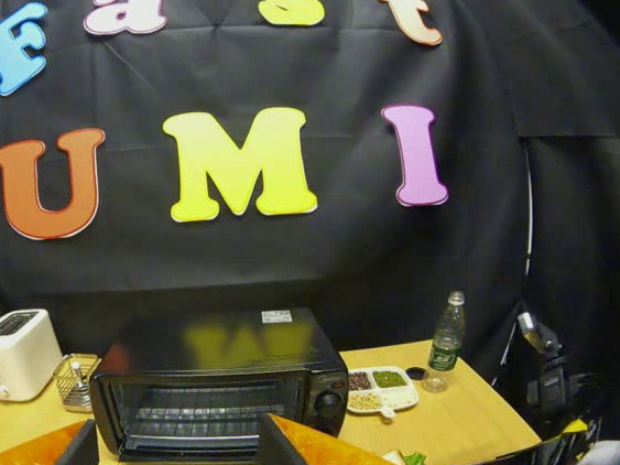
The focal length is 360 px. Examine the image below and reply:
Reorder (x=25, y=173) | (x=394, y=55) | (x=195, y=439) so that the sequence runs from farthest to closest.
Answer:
(x=394, y=55) → (x=25, y=173) → (x=195, y=439)

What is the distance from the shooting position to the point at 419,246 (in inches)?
34.56

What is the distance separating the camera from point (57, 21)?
1.992 ft

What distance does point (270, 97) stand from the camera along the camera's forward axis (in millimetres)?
779

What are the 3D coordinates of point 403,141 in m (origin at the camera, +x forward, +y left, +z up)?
(0.842, -0.249, 0.255)

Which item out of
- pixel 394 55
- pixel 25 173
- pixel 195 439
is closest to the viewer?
pixel 195 439

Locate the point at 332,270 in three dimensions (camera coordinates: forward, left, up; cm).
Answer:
(82.3, -5.3, -9.8)

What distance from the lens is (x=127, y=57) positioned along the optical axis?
0.68 metres

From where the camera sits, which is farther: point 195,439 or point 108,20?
point 108,20

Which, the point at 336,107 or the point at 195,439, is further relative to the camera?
the point at 336,107

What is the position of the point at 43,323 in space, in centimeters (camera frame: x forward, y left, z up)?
(54.4, 53.7, -20.9)

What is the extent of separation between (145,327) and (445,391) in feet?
1.87

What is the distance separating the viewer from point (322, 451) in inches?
4.19

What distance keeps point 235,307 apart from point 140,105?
58.2 cm

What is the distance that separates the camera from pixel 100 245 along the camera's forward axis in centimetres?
68.7

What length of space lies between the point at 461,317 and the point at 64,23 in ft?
3.87

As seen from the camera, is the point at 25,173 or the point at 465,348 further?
the point at 465,348

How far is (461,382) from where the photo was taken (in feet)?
2.02

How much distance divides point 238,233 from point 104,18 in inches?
29.17

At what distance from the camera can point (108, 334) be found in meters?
0.70

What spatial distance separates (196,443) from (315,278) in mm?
500

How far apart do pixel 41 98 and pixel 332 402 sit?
0.95m

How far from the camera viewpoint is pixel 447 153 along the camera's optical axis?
0.88 metres
